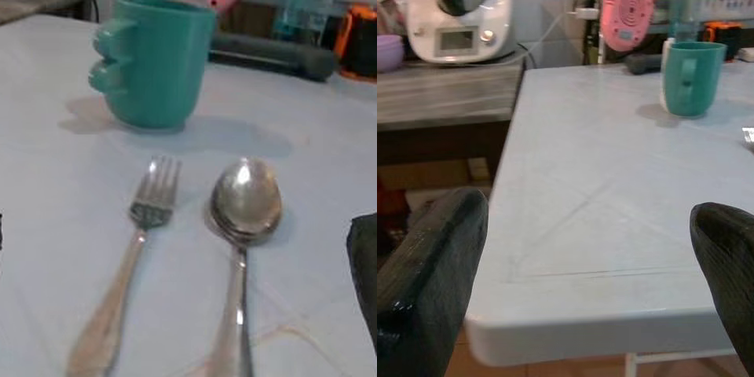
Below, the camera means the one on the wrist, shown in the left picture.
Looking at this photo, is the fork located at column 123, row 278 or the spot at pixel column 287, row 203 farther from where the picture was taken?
The spot at pixel column 287, row 203
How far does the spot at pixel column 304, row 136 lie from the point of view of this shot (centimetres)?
46.8 cm
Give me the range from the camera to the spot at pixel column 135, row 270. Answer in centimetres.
24.9 cm
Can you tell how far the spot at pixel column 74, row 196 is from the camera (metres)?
0.302 m
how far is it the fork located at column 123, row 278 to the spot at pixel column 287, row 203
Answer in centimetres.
13.8 cm
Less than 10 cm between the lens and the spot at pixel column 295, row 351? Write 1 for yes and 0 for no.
0
